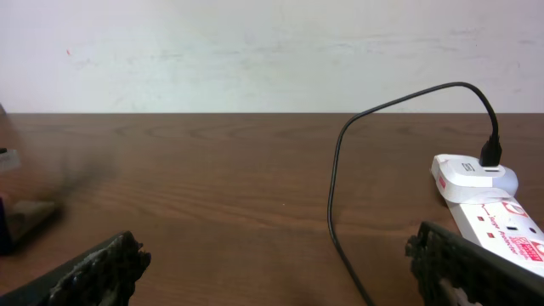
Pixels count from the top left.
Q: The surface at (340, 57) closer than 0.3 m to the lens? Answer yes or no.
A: No.
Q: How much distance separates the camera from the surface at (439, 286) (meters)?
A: Its depth is about 0.077 m.
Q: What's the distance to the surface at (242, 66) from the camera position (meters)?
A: Approximately 0.600 m.
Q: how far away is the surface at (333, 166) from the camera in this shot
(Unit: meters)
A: The depth is 0.402 m.
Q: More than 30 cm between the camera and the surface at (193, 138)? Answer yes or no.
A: Yes.
